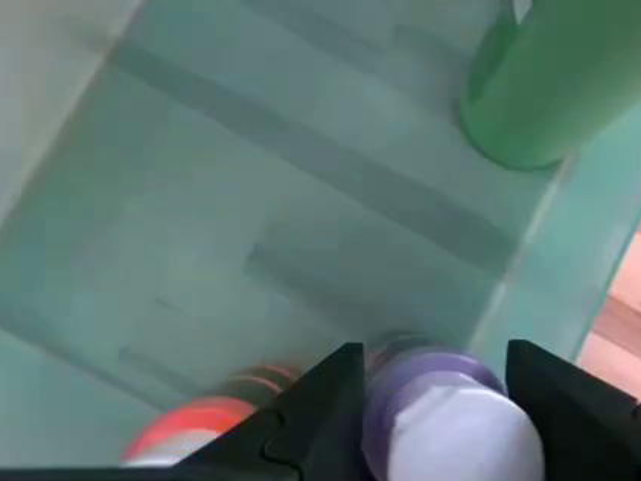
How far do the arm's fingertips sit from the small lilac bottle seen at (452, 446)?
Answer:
Approx. 0.034 meters
